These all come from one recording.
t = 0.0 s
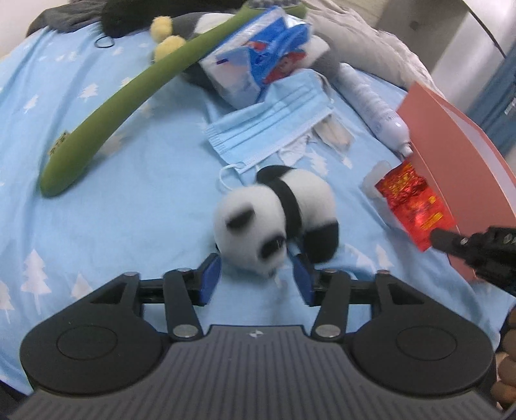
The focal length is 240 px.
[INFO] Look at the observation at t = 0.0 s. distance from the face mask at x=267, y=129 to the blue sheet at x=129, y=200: 0.171 m
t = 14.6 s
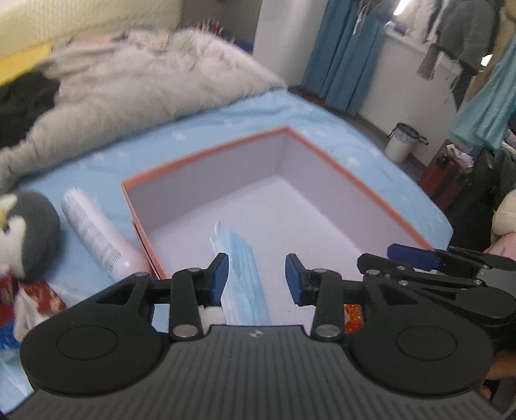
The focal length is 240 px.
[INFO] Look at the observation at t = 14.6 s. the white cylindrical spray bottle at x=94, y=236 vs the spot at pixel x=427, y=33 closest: The white cylindrical spray bottle at x=94, y=236
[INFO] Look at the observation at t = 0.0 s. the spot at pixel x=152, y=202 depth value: 0.191 m
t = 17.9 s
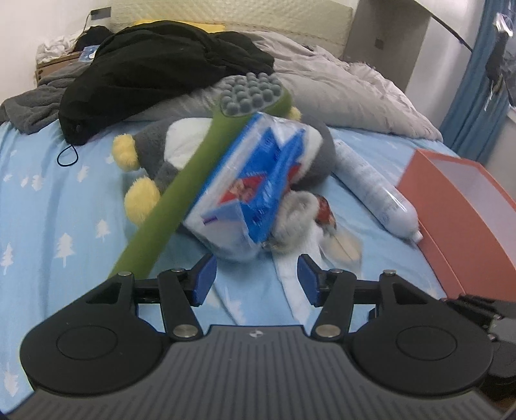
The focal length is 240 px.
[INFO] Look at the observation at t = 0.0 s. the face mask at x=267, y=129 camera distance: 0.274 m
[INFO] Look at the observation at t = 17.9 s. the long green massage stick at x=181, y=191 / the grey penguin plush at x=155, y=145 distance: 0.101 m
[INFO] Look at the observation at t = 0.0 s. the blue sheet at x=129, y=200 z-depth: 0.186 m
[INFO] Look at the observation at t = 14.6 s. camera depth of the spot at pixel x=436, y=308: 0.058 m
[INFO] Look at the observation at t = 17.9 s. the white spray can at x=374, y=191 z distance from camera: 0.357 m
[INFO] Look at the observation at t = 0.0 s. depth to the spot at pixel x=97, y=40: 0.339 m
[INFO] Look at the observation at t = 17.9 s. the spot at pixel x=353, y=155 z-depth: 0.399 m
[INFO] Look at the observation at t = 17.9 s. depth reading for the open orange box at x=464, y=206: 0.247 m
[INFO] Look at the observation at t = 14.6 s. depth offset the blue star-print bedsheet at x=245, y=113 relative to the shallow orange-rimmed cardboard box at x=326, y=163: 0.263 m
